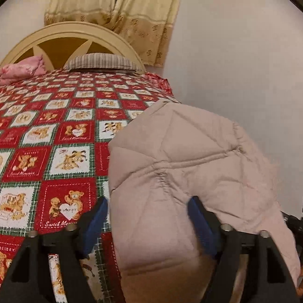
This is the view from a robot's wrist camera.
- For this image, determine the depth of the striped pillow at x=101, y=61.
- 92.2 cm
- Say which is more distant from the camera: the beige quilted puffer jacket at x=183, y=163 or pixel x=129, y=80.
- pixel x=129, y=80
- Report the depth value at pixel x=208, y=202.
- 10.6 cm
- Pixel x=256, y=118 is it farther from camera than pixel x=193, y=237?
- yes
- dist the striped pillow at x=101, y=61 to pixel x=181, y=149?
- 114.3 cm
- Depth of pixel x=101, y=170 from the viewer?
- 22.4 cm
- Compared to pixel x=181, y=149, how much farther from the lens is pixel x=105, y=64?
- 80.7 cm
